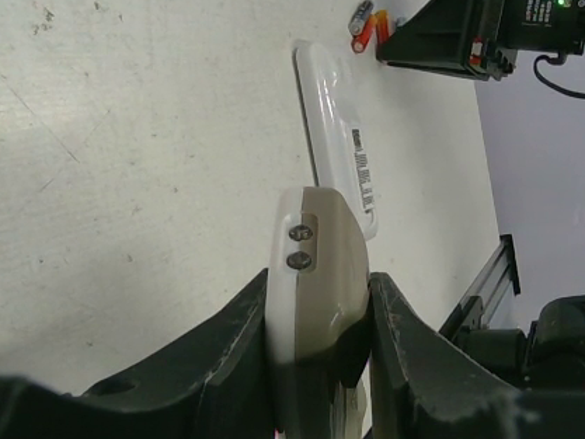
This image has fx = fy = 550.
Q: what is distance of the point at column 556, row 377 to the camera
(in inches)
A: 18.0 inches or so.
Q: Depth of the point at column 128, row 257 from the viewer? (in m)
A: The depth is 0.223 metres.
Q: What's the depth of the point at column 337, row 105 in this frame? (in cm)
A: Estimated at 34.4 centimetres.
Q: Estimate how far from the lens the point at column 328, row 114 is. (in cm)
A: Close to 34.1 centimetres.
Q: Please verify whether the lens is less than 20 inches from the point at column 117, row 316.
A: Yes.
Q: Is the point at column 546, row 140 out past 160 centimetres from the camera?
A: No.
